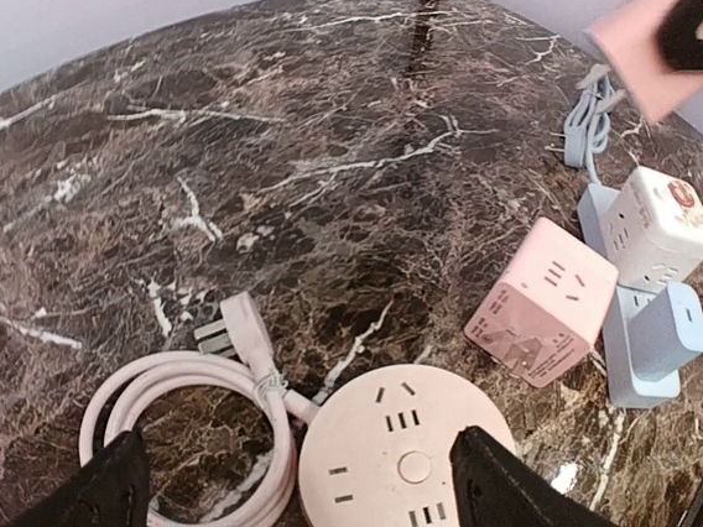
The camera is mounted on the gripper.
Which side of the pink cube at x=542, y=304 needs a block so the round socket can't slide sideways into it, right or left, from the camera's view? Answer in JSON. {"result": "left"}
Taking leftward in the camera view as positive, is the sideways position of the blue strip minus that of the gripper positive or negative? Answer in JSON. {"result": "negative"}
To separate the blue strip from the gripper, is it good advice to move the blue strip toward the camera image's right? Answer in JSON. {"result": "yes"}
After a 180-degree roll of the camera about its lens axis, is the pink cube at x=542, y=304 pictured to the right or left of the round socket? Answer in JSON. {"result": "left"}
